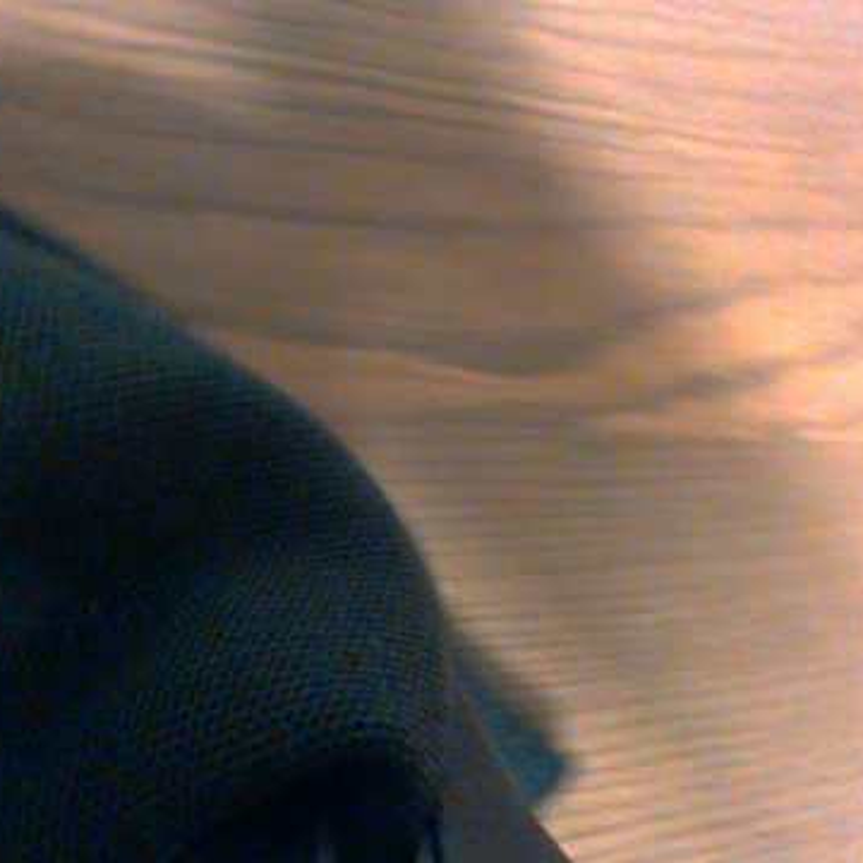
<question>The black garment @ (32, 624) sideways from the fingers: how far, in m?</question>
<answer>0.043 m left</answer>
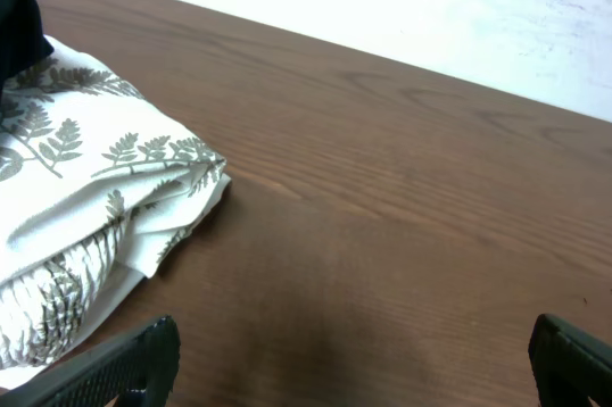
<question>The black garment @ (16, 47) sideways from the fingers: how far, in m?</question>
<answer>0.142 m left</answer>
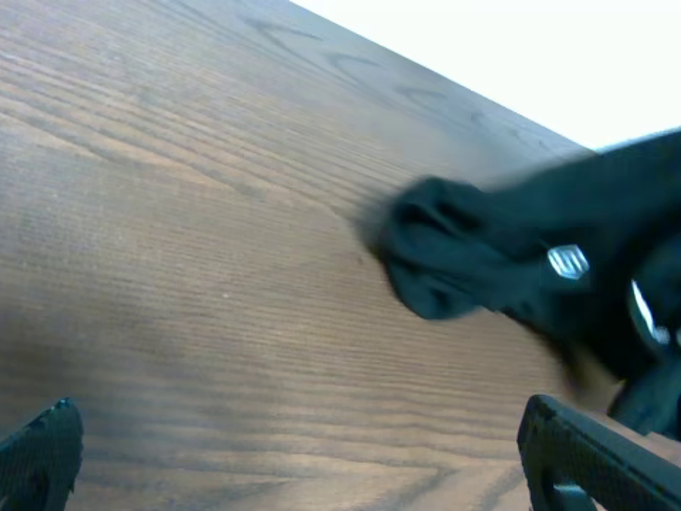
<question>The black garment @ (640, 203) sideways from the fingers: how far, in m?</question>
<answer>0.253 m right</answer>
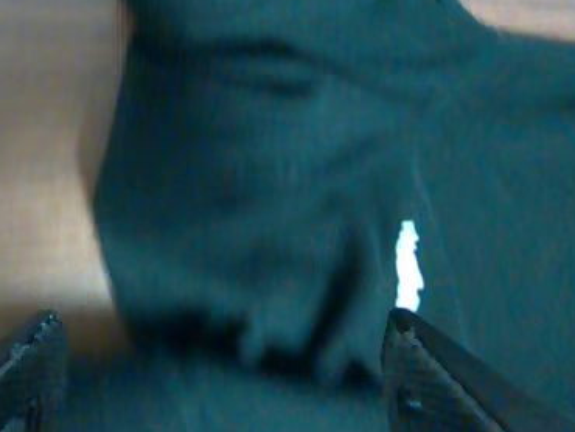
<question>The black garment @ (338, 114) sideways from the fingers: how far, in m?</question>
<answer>0.052 m right</answer>
